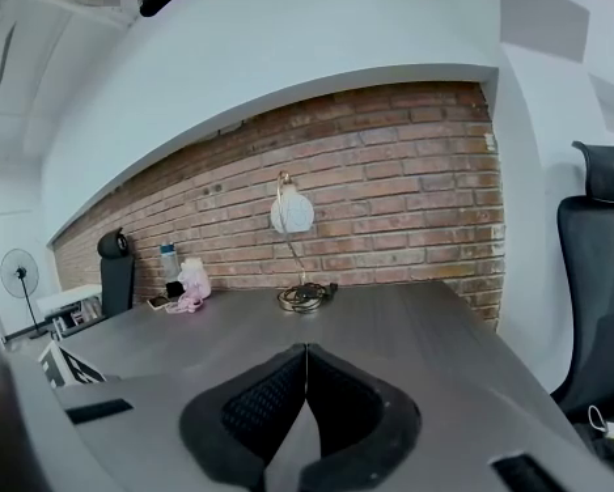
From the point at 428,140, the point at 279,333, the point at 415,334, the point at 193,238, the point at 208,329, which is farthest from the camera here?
the point at 193,238

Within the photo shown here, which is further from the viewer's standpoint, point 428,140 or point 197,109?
point 197,109

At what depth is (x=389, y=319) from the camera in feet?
1.385

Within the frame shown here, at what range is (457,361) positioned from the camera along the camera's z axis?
244 mm

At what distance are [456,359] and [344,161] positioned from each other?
0.611 meters

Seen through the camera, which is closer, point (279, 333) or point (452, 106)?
point (279, 333)

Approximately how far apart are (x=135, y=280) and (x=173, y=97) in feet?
3.684

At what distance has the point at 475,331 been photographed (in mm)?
298

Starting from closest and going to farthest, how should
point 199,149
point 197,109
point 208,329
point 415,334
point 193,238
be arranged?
point 415,334, point 208,329, point 197,109, point 199,149, point 193,238

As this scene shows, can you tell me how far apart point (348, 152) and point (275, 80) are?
12.99 inches

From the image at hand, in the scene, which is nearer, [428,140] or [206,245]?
[428,140]

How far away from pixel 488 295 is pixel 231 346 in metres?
0.831

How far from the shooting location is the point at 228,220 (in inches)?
30.73

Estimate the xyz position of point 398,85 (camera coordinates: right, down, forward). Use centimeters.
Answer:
(30.8, -54.7, 52.5)

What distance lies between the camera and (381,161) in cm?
59.0

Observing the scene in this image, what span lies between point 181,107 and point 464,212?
109.6 centimetres

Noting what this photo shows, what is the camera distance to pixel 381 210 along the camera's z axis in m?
0.614

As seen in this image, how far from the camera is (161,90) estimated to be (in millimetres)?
623

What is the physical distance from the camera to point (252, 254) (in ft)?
2.534

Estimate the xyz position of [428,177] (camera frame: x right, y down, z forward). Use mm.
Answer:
(391, -222, 555)

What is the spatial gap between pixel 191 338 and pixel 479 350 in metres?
0.625

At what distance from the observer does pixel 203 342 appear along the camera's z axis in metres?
0.420

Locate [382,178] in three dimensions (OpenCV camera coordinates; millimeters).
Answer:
(246, -220, 598)
